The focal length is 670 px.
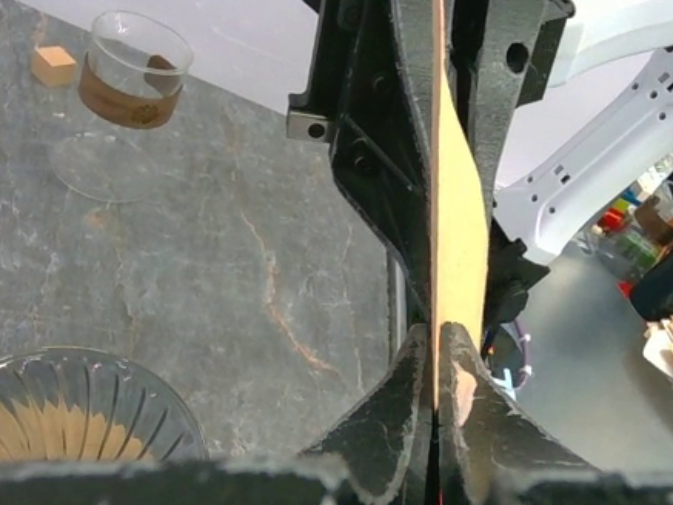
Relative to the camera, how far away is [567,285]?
2.652ft

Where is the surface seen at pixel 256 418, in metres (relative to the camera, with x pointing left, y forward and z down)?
(0.057, 0.506, 0.122)

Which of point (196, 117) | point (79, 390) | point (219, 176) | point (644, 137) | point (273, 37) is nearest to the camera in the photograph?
point (79, 390)

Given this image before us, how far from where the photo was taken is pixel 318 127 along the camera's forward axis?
0.780 ft

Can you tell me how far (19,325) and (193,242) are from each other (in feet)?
0.514

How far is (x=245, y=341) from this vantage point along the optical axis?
1.806 feet

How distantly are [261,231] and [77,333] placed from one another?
7.77 inches

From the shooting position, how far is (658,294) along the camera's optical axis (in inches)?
32.32

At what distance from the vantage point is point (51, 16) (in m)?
0.734

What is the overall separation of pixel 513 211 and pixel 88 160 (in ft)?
1.202

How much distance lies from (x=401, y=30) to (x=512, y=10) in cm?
3.5

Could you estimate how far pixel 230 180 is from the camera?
0.675 meters

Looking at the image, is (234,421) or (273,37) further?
(273,37)

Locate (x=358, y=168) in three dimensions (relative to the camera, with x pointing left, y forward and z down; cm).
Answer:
(-0.8, 22.5, -2.8)

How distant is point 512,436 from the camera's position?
8.1 cm

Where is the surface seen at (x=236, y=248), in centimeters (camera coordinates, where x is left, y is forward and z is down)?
(8.6, 61.6, -0.4)

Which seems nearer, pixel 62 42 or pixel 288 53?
pixel 62 42

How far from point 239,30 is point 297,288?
0.330 m

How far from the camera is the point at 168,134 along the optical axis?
681 millimetres

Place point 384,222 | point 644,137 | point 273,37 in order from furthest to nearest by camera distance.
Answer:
point 273,37
point 644,137
point 384,222

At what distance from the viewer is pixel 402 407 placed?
9.4cm

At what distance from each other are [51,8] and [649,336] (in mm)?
771

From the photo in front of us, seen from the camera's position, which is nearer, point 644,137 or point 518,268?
point 644,137
